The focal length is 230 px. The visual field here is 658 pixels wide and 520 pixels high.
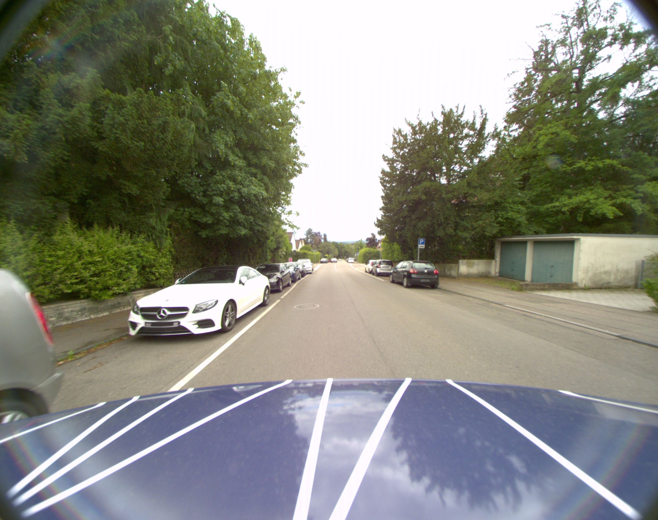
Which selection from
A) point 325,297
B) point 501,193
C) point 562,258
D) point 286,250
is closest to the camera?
point 325,297

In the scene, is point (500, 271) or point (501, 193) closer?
point (501, 193)

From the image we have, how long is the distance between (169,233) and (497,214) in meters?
17.3

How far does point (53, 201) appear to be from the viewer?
19.7ft

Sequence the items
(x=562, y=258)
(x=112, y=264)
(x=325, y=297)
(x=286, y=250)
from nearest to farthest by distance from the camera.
(x=112, y=264)
(x=325, y=297)
(x=562, y=258)
(x=286, y=250)

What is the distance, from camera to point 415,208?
60.7ft

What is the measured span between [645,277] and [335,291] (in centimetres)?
1400

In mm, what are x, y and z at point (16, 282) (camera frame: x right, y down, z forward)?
(-5910, 426, 4413)

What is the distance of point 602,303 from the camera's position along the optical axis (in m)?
8.07

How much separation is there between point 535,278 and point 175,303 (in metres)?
16.7

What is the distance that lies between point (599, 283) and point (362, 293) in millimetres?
10642

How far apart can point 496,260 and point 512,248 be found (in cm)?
137

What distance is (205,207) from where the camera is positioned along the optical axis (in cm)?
988

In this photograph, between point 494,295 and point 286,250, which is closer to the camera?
point 494,295

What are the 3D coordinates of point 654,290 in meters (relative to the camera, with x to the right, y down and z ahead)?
(8.93, 0.85, 6.30)

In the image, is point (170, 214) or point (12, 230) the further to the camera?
point (170, 214)

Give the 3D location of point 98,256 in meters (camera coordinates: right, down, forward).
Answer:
(-5.79, -0.08, 5.85)

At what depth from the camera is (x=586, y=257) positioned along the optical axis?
33.8 ft

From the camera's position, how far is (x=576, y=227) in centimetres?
1511

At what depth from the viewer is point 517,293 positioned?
10592mm

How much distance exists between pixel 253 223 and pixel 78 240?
21.3 feet

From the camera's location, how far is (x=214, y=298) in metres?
4.95

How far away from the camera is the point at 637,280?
10.3 metres
